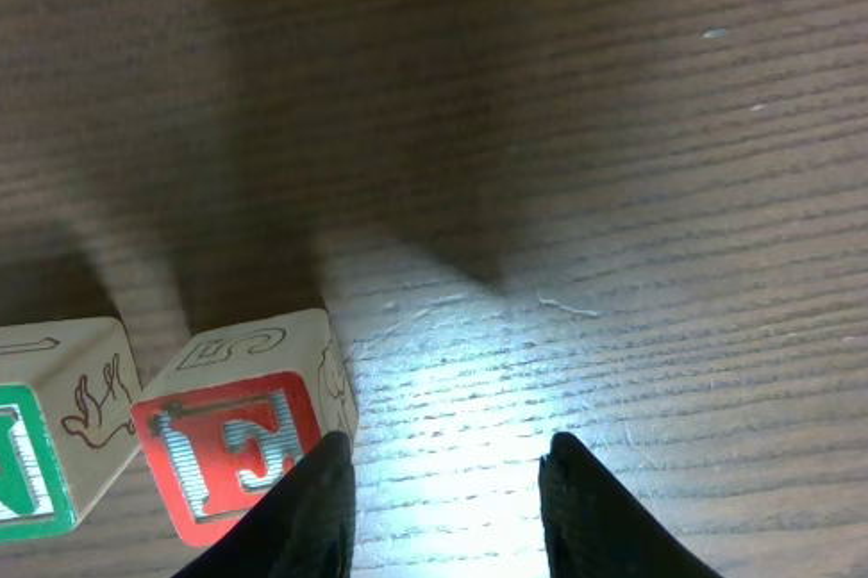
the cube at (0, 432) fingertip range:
7.2 centimeters
